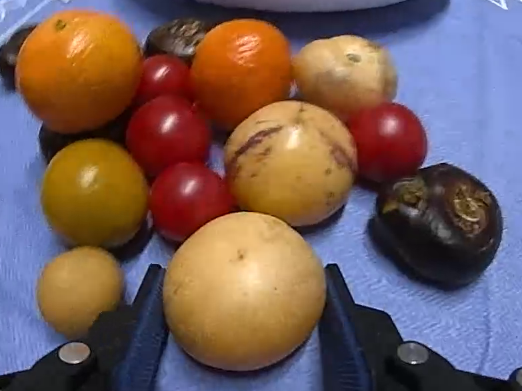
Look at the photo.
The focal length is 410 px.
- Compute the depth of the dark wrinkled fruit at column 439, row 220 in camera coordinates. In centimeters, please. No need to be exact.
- Around 12 centimeters.
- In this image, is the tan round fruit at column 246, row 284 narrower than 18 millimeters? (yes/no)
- No.
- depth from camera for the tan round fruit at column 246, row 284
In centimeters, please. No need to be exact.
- Looks like 10 centimeters.
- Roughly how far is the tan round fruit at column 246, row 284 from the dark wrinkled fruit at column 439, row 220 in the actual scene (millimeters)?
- 64 millimeters
